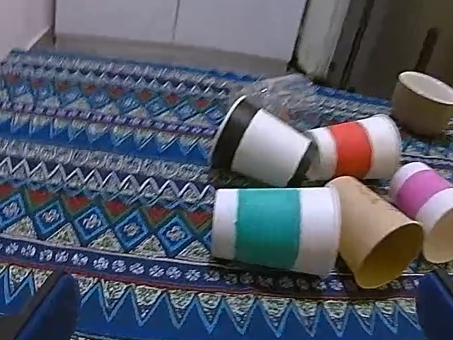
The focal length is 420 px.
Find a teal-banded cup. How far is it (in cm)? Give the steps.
Pixel: (288, 229)
Endpoints: (213, 219), (339, 233)
Size in pixels = sqrt((339 - 213)^2 + (233 - 219)^2) = 127 px
Real size ≈ 9.1 cm
Distance = focal length * real size / size in pixels = 420 * 9.1 / 127 = 30.1 cm
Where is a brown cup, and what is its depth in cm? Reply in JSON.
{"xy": [379, 238], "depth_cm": 29.8}
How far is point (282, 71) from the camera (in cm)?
176.5
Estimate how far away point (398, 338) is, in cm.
29.0
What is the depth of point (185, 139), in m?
0.457
